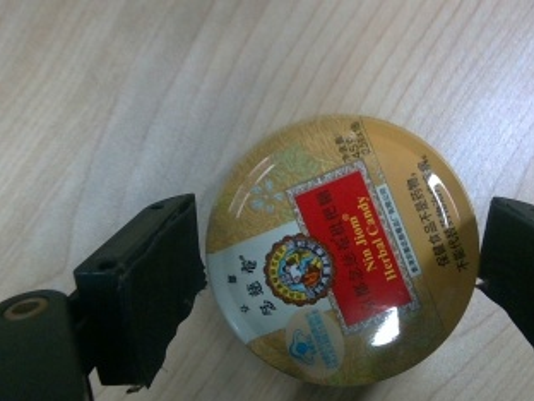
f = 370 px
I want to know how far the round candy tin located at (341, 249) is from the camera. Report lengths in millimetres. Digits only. 82
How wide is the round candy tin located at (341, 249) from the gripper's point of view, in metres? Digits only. 0.06
